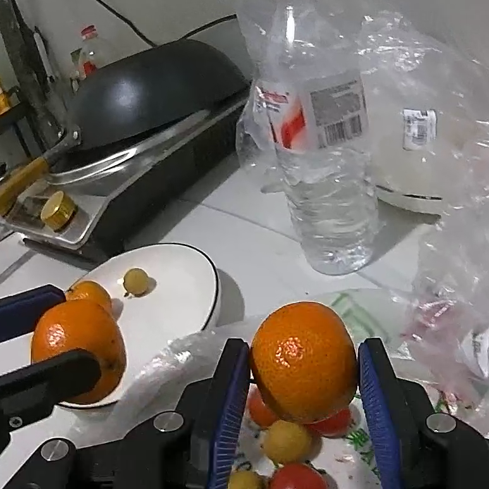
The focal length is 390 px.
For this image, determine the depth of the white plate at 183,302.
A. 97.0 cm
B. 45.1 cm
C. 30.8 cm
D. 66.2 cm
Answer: C
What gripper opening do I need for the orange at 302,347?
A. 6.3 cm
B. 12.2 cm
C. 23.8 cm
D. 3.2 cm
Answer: D
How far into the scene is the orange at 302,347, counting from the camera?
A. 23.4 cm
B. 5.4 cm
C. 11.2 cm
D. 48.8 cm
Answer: C
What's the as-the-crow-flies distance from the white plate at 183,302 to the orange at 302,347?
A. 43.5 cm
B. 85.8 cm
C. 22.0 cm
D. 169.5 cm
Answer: C
